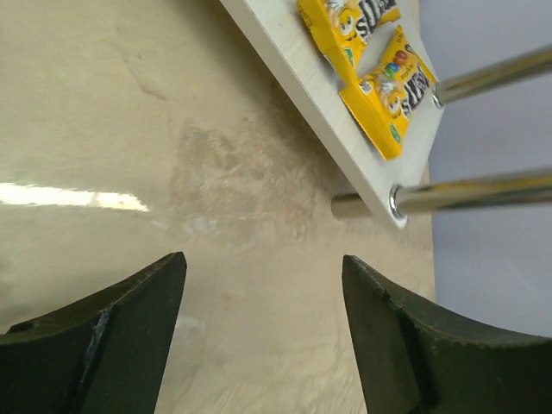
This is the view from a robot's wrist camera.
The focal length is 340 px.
Are my fingertips within 70 mm of the yellow packet @ (x=384, y=98)? Write 1 for yes and 0 for no.
Answer: 0
